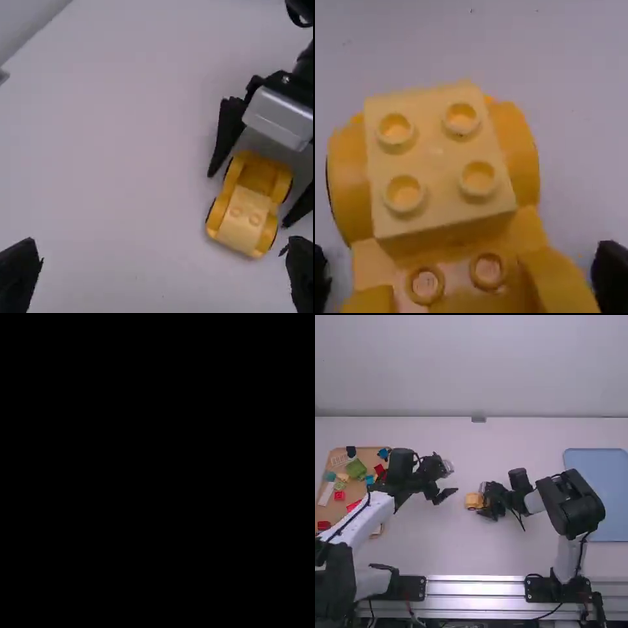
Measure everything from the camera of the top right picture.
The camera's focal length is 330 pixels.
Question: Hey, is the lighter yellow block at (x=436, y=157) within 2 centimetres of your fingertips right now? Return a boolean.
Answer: false

